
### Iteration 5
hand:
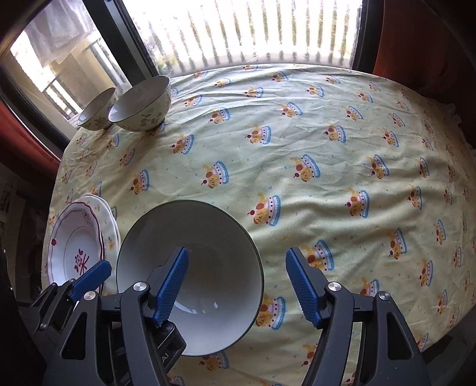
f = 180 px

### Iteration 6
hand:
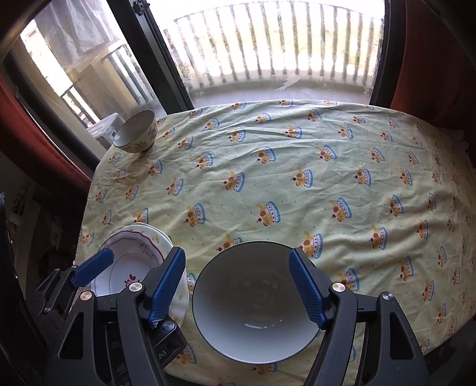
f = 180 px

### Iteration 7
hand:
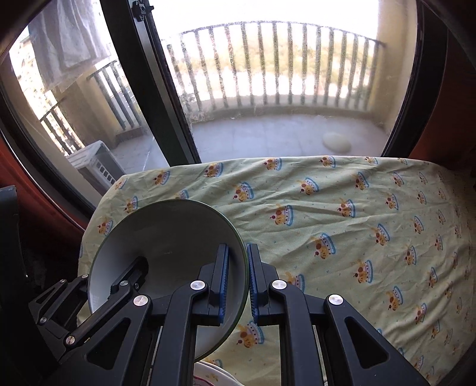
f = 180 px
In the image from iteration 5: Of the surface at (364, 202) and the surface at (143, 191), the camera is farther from the surface at (143, 191).
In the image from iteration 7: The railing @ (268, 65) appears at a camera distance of 36.7 centimetres.
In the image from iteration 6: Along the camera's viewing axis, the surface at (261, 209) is 28.5 centimetres out.
